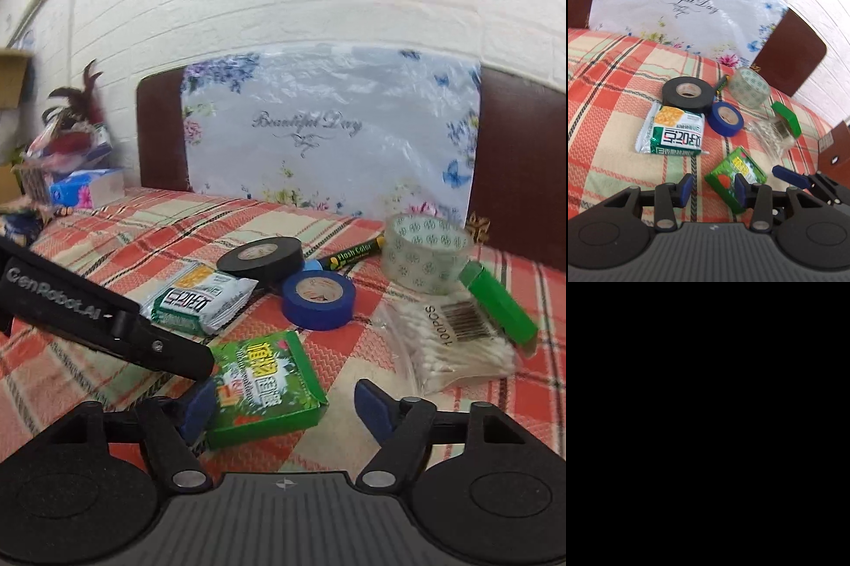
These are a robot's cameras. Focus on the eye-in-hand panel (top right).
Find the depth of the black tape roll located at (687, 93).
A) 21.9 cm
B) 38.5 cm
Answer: A
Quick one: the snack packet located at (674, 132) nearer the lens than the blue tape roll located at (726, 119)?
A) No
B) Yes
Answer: B
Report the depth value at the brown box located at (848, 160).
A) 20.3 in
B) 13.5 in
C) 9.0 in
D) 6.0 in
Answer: C
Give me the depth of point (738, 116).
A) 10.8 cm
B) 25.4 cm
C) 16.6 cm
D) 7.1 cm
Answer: B
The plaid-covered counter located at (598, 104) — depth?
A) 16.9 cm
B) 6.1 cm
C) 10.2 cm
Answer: A
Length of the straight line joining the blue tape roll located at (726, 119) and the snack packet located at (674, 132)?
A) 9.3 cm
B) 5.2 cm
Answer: A
